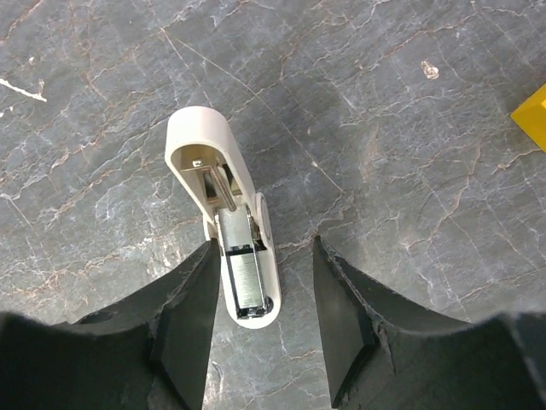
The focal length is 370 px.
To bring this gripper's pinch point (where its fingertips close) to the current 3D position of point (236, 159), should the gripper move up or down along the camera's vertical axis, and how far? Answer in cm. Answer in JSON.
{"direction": "up", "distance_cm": 3.3}

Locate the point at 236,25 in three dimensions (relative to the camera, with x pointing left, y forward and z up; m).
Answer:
(0.018, 0.186, 0.091)

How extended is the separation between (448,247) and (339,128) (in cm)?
7.8

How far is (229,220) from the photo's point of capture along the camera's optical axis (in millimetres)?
165

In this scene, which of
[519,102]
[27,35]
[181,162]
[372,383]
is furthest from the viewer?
[27,35]

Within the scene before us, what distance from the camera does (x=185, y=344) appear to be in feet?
0.298

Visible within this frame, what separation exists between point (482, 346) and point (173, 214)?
0.170 m

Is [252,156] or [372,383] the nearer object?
[372,383]

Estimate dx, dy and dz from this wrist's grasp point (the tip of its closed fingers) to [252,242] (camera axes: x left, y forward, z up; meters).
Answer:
(0.006, 0.018, 0.000)

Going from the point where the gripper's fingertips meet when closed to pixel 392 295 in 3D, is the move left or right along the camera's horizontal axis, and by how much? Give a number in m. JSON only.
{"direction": "right", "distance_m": 0.032}

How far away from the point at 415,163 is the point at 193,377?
138mm

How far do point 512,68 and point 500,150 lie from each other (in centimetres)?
3.9

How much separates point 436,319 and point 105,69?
0.640 ft

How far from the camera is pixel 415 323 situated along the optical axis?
0.228 feet

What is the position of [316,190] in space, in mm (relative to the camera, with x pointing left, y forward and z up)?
(-21, 184, 7)

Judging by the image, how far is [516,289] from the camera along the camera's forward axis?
0.579 ft

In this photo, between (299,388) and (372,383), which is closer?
(372,383)

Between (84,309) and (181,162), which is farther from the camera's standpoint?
(84,309)

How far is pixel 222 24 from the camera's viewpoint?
0.187m

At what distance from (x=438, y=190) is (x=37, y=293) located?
0.219 meters

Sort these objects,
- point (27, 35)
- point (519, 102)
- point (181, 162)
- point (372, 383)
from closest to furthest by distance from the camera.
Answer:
1. point (372, 383)
2. point (181, 162)
3. point (519, 102)
4. point (27, 35)

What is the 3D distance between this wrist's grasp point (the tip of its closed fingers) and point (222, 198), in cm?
2.7

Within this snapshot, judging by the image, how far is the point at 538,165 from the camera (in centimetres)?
17.4

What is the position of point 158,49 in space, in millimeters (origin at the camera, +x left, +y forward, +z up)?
(60, 190, 81)

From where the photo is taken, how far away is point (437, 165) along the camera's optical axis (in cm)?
17.8

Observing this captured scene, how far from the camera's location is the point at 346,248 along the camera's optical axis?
0.184 metres

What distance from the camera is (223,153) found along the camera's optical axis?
12.1cm
